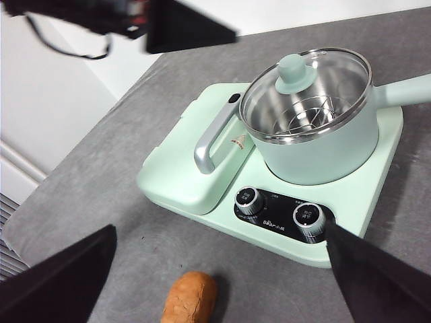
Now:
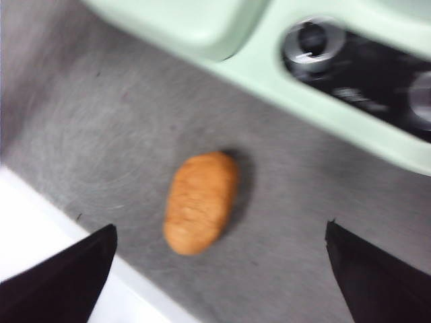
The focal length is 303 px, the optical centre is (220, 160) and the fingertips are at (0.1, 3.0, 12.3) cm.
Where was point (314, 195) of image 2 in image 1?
[264, 301]
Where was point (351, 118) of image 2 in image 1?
[271, 236]
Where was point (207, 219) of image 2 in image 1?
[187, 313]
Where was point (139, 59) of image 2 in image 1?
[168, 225]
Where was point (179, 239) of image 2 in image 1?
out of view
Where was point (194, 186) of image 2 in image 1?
[182, 290]
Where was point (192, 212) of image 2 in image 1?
[179, 309]
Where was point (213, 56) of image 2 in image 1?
[198, 211]
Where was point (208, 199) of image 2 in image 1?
[190, 299]
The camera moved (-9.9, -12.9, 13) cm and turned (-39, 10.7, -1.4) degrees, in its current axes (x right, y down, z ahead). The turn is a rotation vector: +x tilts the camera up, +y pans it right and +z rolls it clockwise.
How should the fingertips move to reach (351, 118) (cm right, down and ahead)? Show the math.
Match in image 1: (271, 236)
Lens distortion: small
With the camera's turn undone = (271, 236) rotated by (39, -10.7, 1.4) degrees = (214, 20)
Shift in x = 214 − 351 = -137 px
Pixels from centre = 214 − 220 = -6 px
Depth = (focal length × move right − pixels from centre × move ahead) / shift = (303 × (-9.9) − (-6) × 13) / (-137) = (-2999.7 − (-78)) / (-137) = -2921.7 / (-137) = 21.3 cm
Right of the camera = (x − centre x) × depth / focal length = (351 − 220) × 21.3 / 303 = 9.2 cm
Down from the camera = (y − centre y) × depth / focal length = (118 − 160) × 21.3 / 303 = -3.0 cm
Offset = (right, down, depth) − fingertips = (9.2, -3.0, 21.3) − (0.1, 3.0, 12.3) = (9.1, -6.0, 9.0) cm
Between the fingers? no
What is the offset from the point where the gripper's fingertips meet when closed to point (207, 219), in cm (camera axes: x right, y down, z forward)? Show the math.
Match in image 1: (187, 313)
Lens distortion: small
With the camera's turn undone = (187, 313) rotated by (39, -10.7, 1.4) degrees = (130, 94)
Shift in y = 94 − 219 = -125 px
Pixels from centre = 94 − 160 = -66 px
Depth = (focal length × move down − pixels from centre × move ahead) / shift = (303 × (-12.9) − (-66) × 13) / (-125) = (-3908.7 − (-858)) / (-125) = -3050.7 / (-125) = 24.4 cm
Right of the camera = (x − centre x) × depth / focal length = (207 − 220) × 24.4 / 303 = -1.0 cm
Down from the camera = (y − centre y) × depth / focal length = (219 − 160) × 24.4 / 303 = 4.8 cm
Offset = (right, down, depth) − fingertips = (-1.0, 4.8, 24.4) − (0.1, 3.0, 12.3) = (-1.1, 1.8, 12.1) cm
Between the fingers? no
